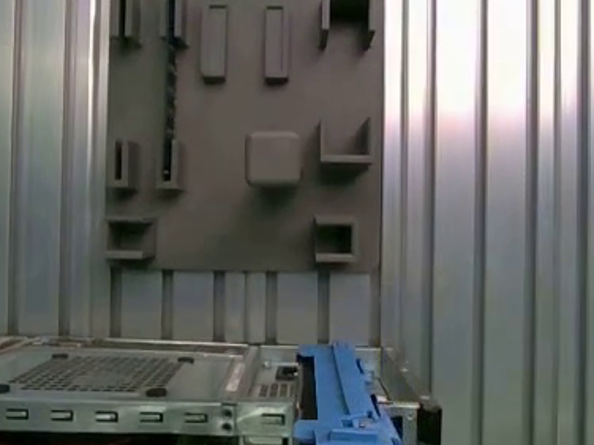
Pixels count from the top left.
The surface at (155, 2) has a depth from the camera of 47.1 cm.
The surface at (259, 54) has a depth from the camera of 47.0 cm.
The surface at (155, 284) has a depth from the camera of 47.6 cm.
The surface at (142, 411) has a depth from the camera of 30.6 cm.
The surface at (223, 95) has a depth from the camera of 47.1 cm.
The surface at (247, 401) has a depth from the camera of 31.3 cm.
